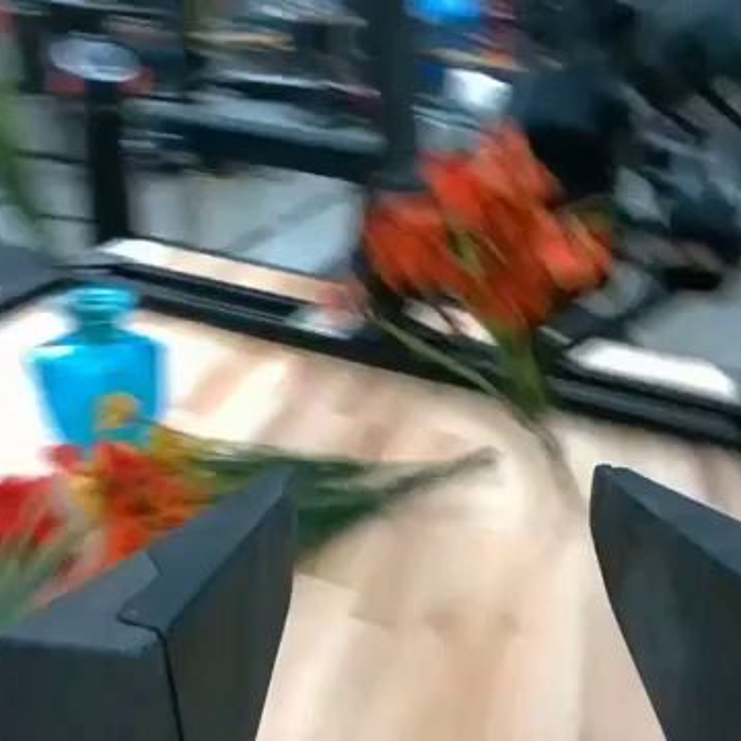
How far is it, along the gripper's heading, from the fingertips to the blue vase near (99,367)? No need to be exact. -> 309 mm
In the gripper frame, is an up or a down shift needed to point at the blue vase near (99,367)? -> Down
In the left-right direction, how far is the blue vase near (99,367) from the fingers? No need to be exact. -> Left by 197 mm
